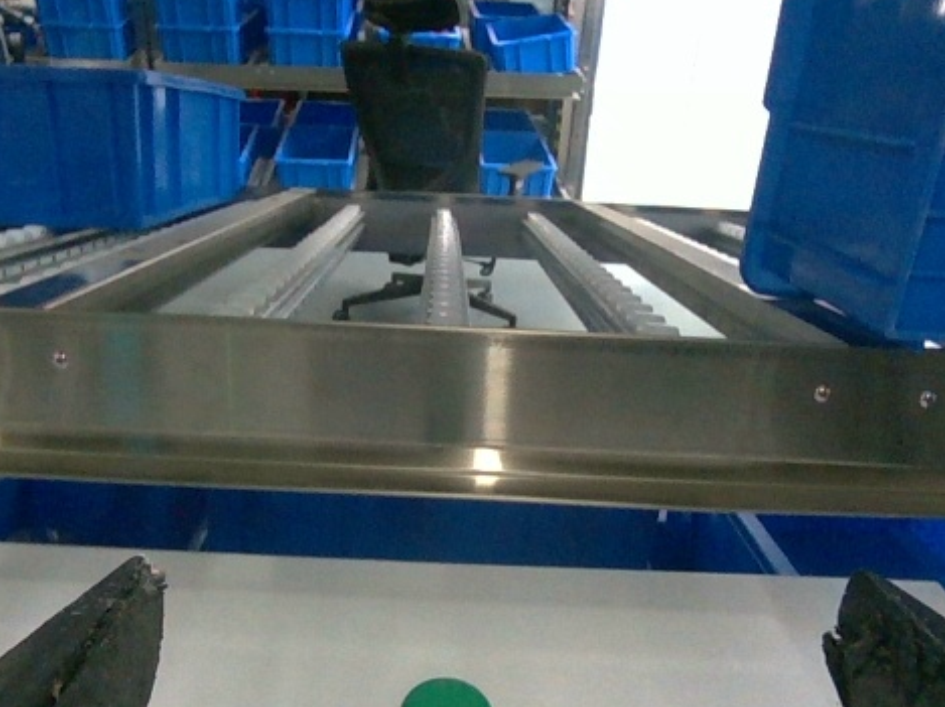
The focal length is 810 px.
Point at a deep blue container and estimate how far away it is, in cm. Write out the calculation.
Position in the image: (93, 137)
Endpoints: (34, 223), (40, 68)
Size in the image = sqrt((40 - 34)**2 + (223 - 68)**2) = 155 px
Real size ~ 17.2 cm
Depth = focal length * real size / size in the image = 810 * 17.2 / 155 = 89.9 cm
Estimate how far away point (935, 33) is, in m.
0.367
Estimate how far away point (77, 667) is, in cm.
8.0
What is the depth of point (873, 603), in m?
0.092
